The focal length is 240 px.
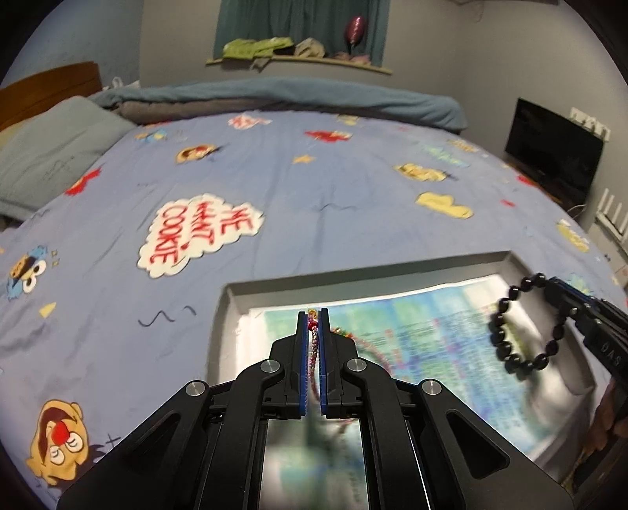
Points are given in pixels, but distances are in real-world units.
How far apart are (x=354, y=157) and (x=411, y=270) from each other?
362 mm

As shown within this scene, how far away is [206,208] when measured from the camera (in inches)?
11.52

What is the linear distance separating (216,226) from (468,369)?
29.2 centimetres

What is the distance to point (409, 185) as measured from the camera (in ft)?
1.278

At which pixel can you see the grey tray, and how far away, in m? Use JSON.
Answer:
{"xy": [392, 269], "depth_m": 0.188}

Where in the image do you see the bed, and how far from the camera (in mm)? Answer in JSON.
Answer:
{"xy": [314, 176], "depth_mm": 382}

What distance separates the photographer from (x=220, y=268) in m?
0.219

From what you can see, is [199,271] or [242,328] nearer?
[242,328]

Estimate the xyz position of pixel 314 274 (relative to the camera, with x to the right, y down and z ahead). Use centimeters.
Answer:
(0.0, 1.1, 17.7)

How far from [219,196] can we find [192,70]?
203.7 cm

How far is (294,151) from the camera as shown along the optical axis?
475mm

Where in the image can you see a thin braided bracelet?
(314, 345)

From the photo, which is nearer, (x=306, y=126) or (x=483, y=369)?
(x=483, y=369)

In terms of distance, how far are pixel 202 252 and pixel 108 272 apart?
11.9 centimetres

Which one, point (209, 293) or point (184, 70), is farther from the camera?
point (184, 70)

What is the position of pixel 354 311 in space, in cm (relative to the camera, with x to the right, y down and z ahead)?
(3.2, 4.2, 19.0)

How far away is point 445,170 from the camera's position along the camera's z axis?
486 mm

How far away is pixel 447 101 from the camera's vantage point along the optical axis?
87.7 cm

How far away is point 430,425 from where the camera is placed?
4.7 cm

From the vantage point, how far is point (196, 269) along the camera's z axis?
214 mm
